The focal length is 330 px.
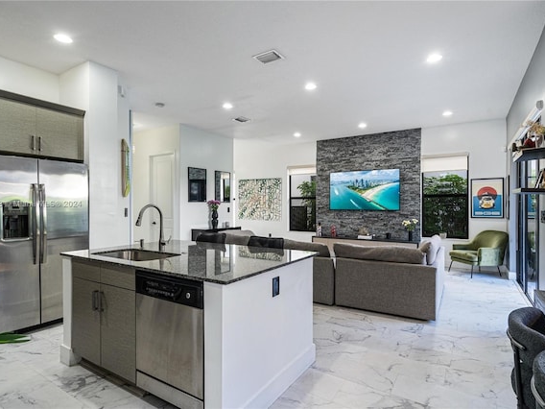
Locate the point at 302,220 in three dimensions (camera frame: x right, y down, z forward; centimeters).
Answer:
(80, 42, 870)

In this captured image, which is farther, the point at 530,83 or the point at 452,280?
the point at 452,280

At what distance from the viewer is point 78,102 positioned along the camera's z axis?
3.71 metres

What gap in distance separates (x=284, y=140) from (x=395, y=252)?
16.4ft

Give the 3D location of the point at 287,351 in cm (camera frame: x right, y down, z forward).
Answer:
(10, 104, 231)

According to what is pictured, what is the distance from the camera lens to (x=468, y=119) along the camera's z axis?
622 cm

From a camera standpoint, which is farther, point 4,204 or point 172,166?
point 172,166

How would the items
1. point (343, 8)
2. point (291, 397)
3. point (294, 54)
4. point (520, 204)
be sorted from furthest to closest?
point (520, 204) → point (294, 54) → point (343, 8) → point (291, 397)

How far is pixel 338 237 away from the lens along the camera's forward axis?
24.6 ft

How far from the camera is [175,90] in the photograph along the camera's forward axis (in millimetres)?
4596

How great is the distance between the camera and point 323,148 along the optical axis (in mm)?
8146

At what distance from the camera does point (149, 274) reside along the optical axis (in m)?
2.02

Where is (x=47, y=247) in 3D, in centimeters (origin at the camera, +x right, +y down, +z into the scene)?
(-233, 44, 332)

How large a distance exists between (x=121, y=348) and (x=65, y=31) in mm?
2838

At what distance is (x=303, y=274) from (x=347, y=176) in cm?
562

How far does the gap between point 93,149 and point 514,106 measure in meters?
6.03

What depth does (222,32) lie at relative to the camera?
119 inches

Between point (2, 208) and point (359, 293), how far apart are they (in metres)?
3.85

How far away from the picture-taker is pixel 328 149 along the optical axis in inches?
318

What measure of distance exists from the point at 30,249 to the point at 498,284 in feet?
21.3

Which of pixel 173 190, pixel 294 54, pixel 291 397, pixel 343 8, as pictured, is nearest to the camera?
pixel 291 397

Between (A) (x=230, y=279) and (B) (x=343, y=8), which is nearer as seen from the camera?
(A) (x=230, y=279)

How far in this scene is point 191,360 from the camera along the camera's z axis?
1847 millimetres
